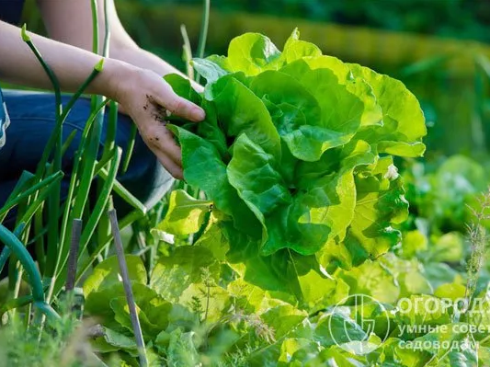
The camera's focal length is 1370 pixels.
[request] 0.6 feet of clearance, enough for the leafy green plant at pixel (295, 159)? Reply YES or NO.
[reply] NO
